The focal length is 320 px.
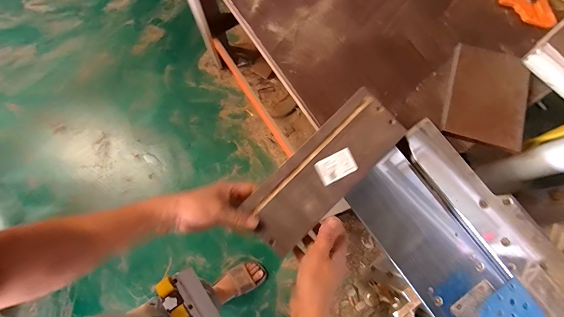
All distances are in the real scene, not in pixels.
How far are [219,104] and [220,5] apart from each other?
0.421 meters

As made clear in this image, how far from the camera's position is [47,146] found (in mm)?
1480

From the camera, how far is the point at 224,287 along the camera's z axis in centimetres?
127.7

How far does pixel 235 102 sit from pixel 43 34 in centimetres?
100.6

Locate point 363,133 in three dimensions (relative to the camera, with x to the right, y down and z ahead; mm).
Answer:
(137, -43, 534)

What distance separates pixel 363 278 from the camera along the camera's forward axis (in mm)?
807

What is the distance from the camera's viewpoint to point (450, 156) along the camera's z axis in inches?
21.78

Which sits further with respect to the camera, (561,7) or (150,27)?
(150,27)

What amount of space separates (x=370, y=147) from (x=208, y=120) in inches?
42.80

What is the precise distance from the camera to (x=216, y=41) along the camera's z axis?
1344 millimetres

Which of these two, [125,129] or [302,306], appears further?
[125,129]

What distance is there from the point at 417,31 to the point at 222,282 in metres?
1.130

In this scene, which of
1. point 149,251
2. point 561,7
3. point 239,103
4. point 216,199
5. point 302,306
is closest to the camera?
point 302,306

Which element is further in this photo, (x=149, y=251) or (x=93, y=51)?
(x=93, y=51)

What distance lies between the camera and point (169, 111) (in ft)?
4.888

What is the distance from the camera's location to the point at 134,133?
58.17 inches

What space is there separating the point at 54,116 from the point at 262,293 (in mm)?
1263

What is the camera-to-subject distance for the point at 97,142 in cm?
146.6

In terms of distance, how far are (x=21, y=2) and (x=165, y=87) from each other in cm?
89.1

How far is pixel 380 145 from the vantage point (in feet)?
1.752

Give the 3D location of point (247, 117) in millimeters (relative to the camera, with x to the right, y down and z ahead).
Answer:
(-159, -192, 1492)

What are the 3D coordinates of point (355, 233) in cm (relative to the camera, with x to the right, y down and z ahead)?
(31.9, 32.4, 138.0)

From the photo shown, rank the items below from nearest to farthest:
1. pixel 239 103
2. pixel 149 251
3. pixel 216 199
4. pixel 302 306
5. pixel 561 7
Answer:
pixel 302 306 < pixel 216 199 < pixel 561 7 < pixel 149 251 < pixel 239 103
